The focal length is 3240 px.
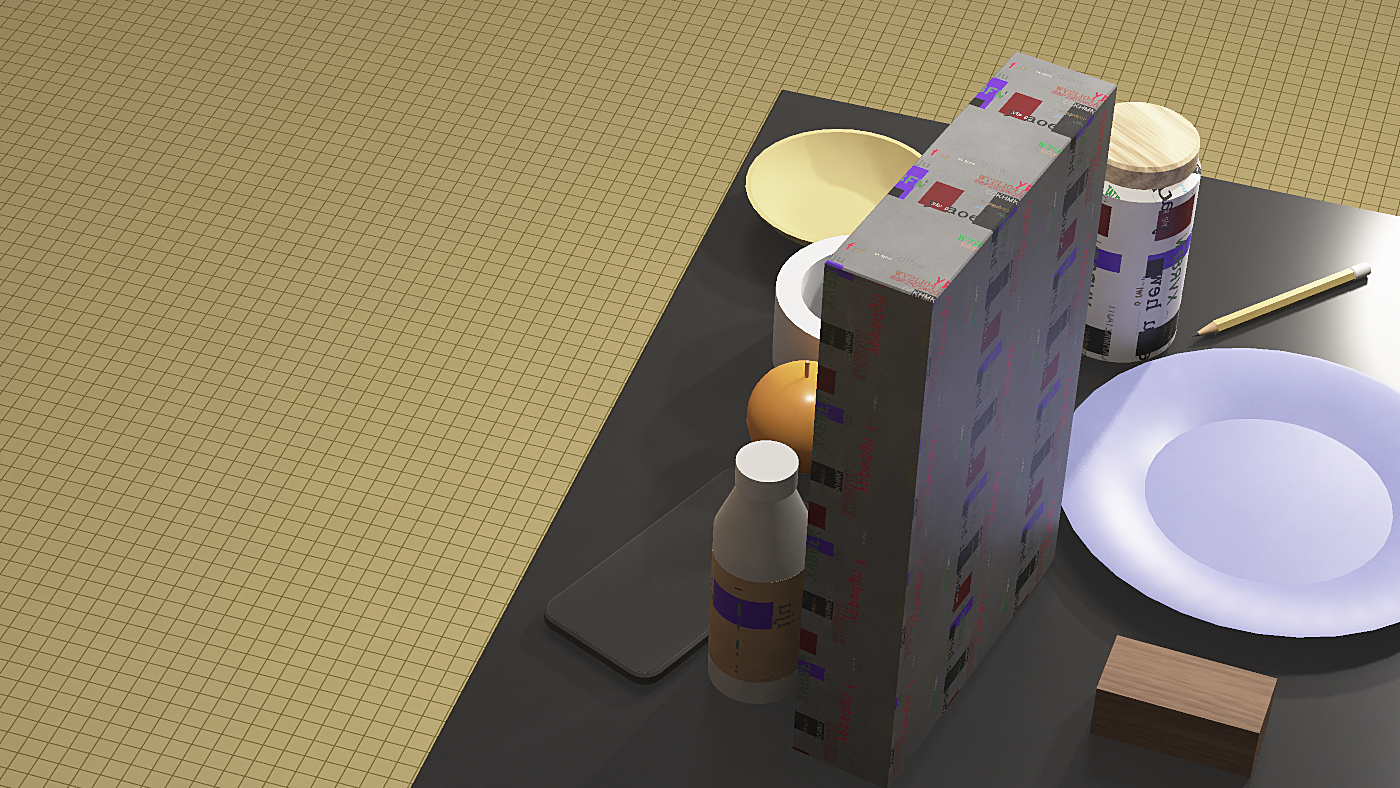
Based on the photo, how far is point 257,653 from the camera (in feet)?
8.919

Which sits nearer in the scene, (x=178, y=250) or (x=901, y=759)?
(x=901, y=759)

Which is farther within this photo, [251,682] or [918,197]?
[251,682]

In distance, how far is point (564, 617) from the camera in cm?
164.3

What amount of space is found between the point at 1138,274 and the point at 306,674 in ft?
3.702

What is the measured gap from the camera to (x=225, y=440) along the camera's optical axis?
2.923 meters

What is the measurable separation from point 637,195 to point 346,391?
1.334ft

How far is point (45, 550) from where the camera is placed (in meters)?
2.807

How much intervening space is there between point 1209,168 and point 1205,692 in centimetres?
176.1

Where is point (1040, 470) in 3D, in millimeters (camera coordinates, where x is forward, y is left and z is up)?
(1613, -169, -38)

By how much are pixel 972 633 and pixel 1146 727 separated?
97mm

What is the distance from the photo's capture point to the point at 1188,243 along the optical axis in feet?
5.858

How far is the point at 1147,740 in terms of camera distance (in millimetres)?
1592

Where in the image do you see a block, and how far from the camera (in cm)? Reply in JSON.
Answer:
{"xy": [1183, 706], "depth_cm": 157.4}

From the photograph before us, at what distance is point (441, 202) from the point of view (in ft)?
10.509

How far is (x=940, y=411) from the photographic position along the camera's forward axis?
1435 millimetres

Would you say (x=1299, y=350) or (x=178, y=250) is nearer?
(x=1299, y=350)

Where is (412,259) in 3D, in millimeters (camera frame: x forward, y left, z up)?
(3132, 278, 130)

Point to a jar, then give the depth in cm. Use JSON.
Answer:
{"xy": [1142, 234], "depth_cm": 175.6}
